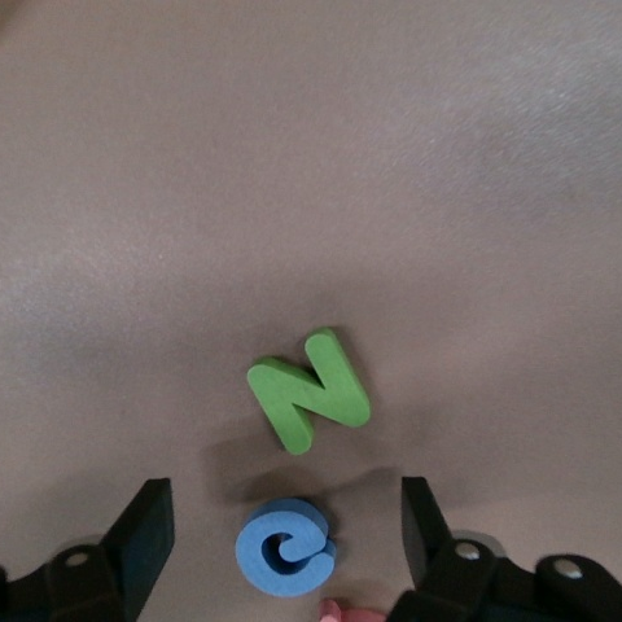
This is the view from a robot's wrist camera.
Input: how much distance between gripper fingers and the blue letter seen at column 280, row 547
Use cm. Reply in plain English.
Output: Distance from the claw tips to the blue letter seen at column 280, row 547 is estimated at 1.8cm.
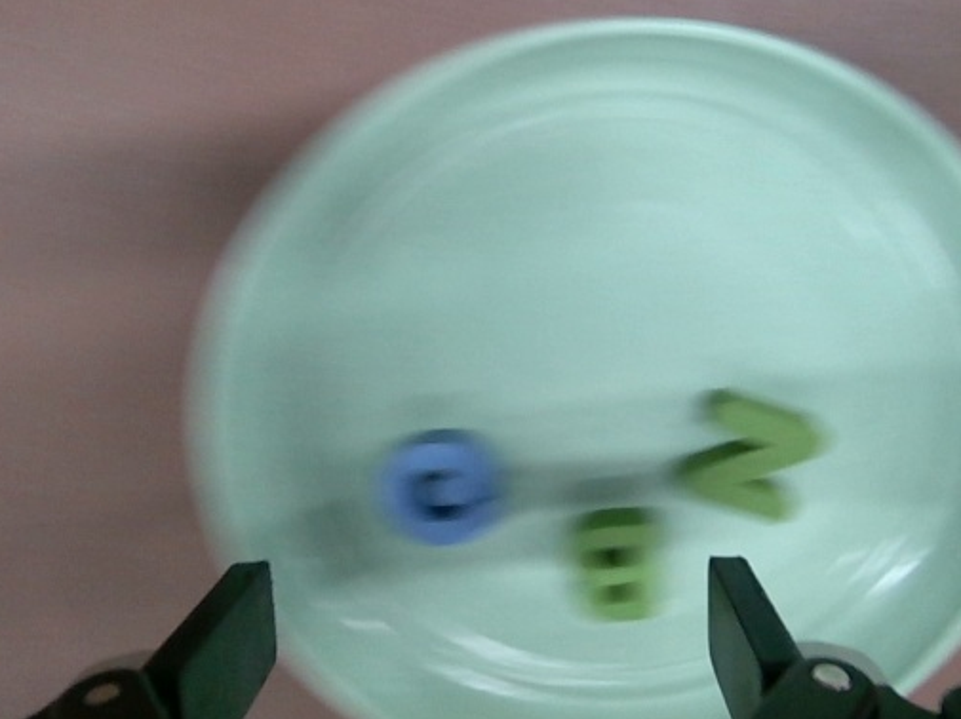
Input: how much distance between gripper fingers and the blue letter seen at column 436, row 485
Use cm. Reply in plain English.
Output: Distance from the claw tips to the blue letter seen at column 436, row 485 is estimated at 3.7cm.
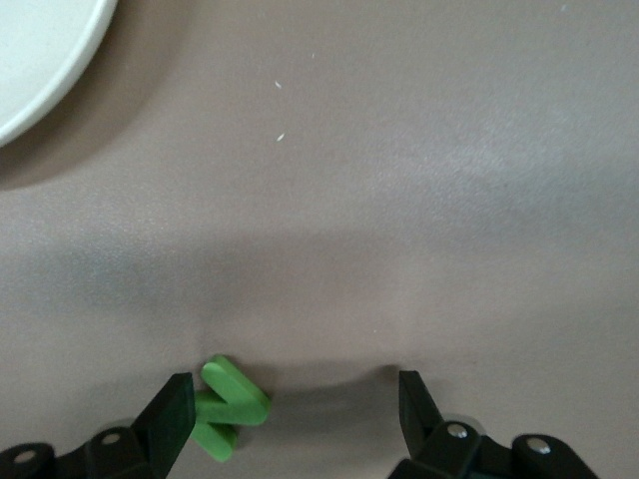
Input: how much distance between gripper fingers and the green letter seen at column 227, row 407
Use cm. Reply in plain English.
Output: Distance from the claw tips to the green letter seen at column 227, row 407 is estimated at 3.0cm.
